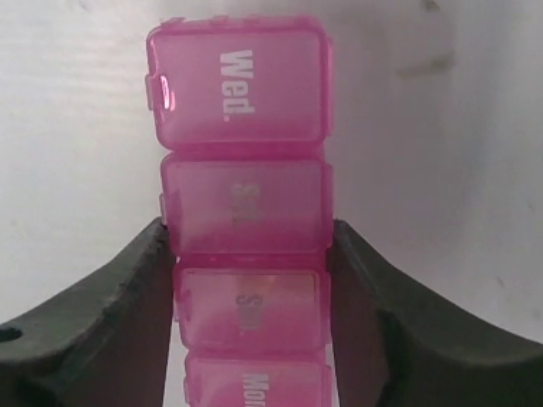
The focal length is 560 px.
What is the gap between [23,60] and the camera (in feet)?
0.518

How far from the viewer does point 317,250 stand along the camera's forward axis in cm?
13.3

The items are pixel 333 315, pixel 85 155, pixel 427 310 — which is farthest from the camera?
pixel 85 155

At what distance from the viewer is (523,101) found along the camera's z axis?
14.9 centimetres

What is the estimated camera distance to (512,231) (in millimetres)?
164

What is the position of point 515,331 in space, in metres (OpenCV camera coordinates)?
(0.076, 0.040, 0.177)

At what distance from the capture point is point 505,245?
16.6 centimetres

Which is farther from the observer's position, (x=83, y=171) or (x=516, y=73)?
(x=83, y=171)

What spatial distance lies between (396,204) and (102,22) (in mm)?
99

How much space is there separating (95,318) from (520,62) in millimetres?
123

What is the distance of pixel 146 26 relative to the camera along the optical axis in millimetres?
151

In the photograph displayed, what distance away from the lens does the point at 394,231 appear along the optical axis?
0.168m

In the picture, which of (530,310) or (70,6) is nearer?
(70,6)

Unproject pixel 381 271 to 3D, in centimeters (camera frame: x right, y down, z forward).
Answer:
(2.1, 1.3, 10.7)

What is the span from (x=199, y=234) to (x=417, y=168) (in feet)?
0.218

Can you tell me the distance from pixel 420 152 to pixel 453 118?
0.042ft

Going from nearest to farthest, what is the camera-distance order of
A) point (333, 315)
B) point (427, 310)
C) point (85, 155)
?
1. point (427, 310)
2. point (333, 315)
3. point (85, 155)

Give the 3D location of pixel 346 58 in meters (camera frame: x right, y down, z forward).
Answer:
(0.020, -0.039, 0.149)

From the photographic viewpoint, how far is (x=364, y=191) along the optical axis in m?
0.164

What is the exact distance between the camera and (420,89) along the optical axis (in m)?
0.150

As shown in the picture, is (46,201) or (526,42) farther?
(46,201)

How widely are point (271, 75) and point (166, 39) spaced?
0.023 metres
